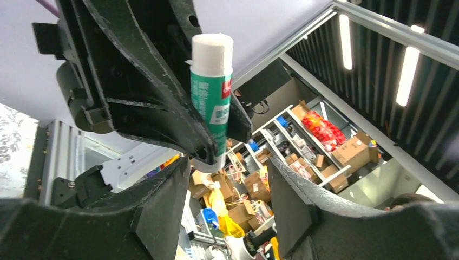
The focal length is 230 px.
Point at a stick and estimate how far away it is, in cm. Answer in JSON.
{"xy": [211, 97], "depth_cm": 11.0}
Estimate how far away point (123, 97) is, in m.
0.141
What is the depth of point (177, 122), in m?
0.125
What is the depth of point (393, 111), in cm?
326.3
